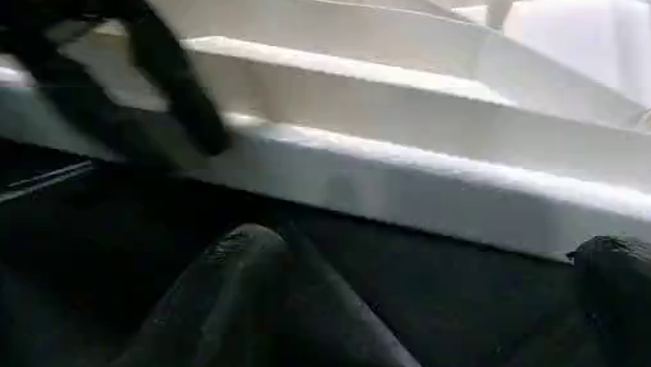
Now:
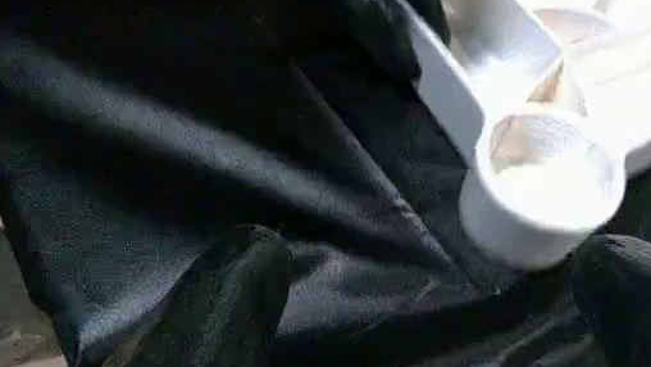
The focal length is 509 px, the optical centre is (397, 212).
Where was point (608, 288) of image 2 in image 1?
on the gripper
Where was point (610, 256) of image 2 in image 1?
on the gripper
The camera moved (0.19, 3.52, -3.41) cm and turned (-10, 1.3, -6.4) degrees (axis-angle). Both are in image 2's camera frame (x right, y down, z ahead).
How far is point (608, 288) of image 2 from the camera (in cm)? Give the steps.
Match in image 1: it moves with the camera, so can't triangulate
Estimated depth ≈ 8.7 cm
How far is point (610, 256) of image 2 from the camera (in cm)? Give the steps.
Match in image 1: it moves with the camera, so can't triangulate
Estimated depth ≈ 8.7 cm
